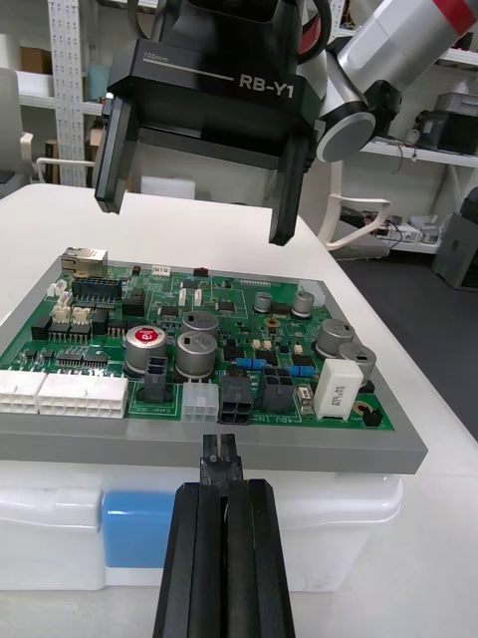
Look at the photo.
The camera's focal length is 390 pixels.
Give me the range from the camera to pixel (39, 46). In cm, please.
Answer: 253.7 centimetres
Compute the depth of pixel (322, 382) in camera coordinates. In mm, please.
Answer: 165 millimetres
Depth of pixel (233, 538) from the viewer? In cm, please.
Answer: 8.5 centimetres
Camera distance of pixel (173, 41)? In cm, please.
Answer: 19.9 centimetres
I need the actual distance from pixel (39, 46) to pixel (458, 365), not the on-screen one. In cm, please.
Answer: 326.2 centimetres
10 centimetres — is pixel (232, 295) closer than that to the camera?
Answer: nope
